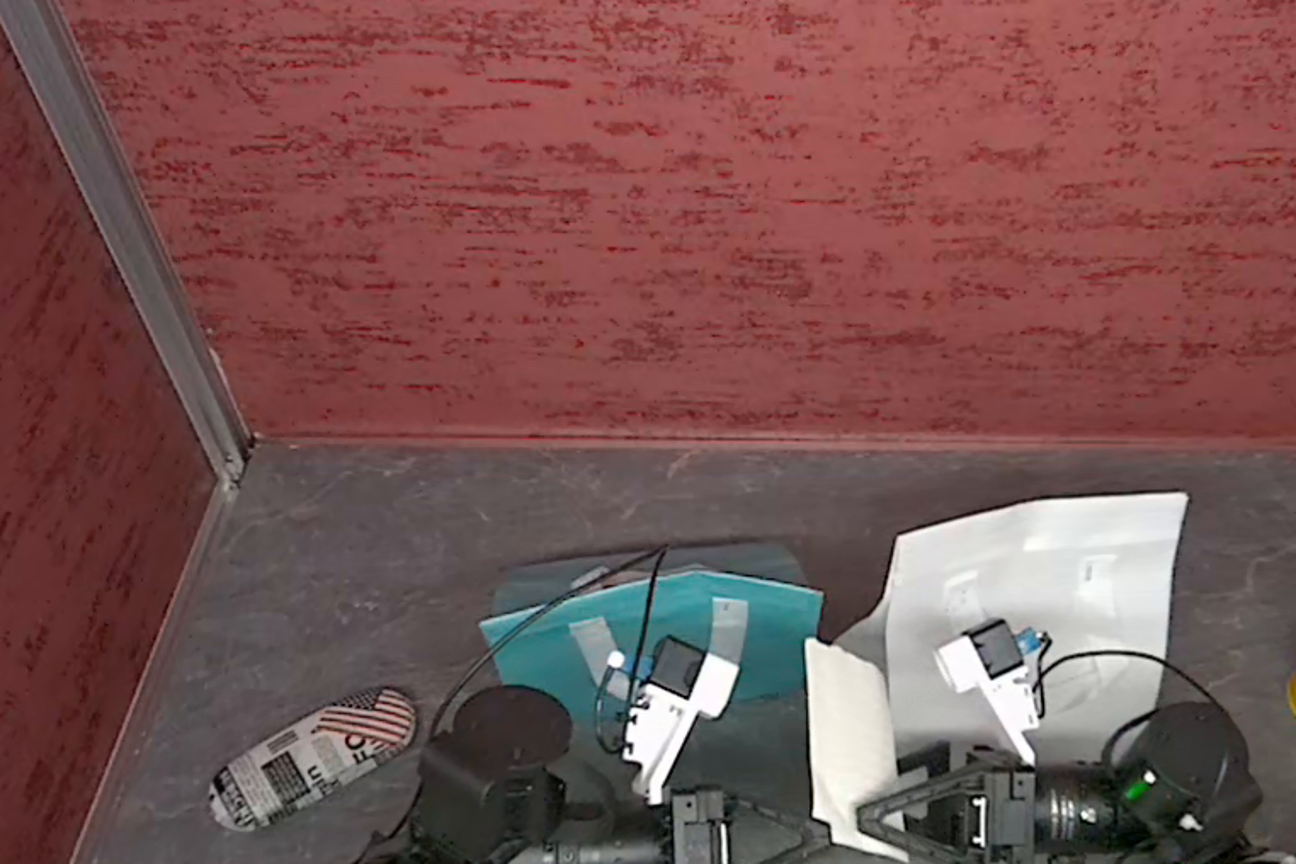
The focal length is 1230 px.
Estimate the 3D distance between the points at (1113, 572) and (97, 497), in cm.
82.6
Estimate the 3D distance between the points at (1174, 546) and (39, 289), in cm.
88.5
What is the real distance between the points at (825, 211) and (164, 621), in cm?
71.6
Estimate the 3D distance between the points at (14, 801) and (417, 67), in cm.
63.6
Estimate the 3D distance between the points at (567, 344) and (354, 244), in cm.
20.6
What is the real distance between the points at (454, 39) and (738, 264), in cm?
29.6
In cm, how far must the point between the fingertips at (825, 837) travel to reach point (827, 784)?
3.5
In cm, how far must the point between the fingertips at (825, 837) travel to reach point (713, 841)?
7.5
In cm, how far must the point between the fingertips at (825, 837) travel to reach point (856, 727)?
9.5
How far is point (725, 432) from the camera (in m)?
1.261
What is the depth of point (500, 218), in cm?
106.2
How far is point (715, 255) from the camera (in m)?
1.082
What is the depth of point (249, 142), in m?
1.007
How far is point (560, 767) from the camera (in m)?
0.601
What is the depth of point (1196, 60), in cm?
94.3
